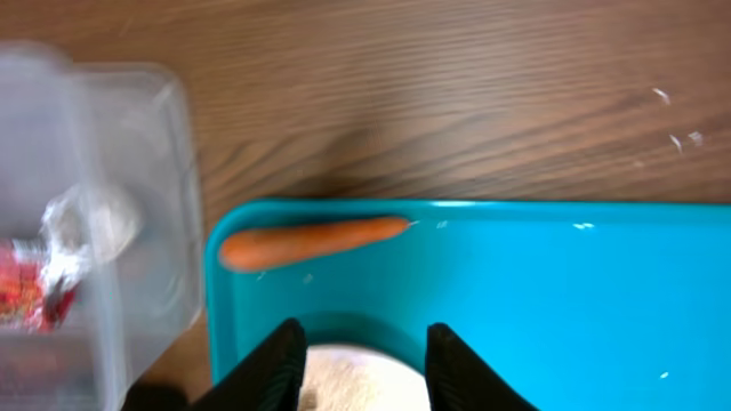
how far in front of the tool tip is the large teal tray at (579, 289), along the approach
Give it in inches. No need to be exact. about 5 inches
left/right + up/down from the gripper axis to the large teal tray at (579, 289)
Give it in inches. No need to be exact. right by 6 inches, down by 4 inches
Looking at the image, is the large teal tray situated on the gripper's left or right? right
